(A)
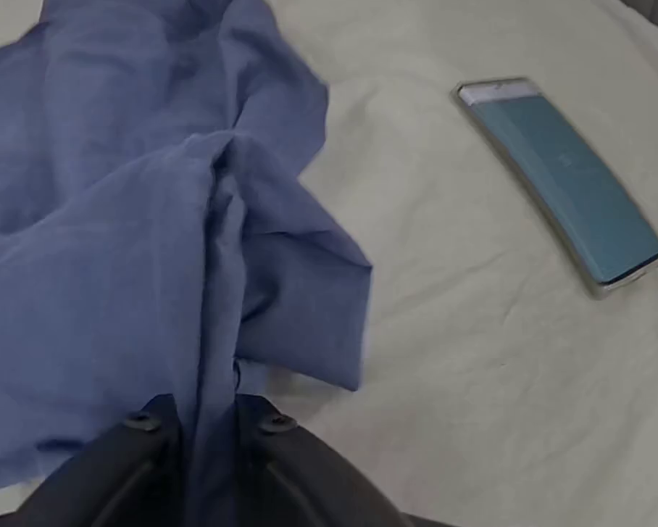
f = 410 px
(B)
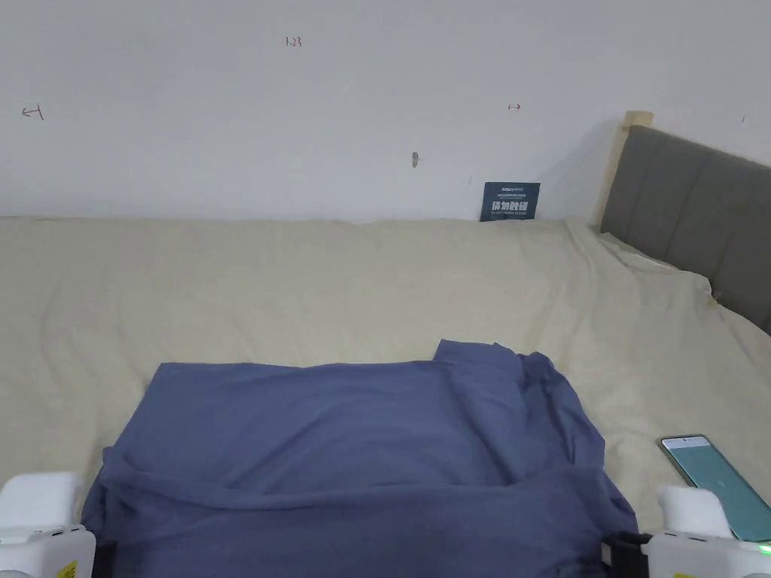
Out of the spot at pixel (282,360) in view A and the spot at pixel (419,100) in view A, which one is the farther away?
spot at pixel (419,100) in view A
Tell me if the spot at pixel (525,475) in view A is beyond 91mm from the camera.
Yep.
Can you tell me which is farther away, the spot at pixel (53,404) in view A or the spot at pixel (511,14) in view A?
spot at pixel (511,14) in view A
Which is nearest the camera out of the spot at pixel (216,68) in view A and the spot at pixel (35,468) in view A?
spot at pixel (35,468) in view A
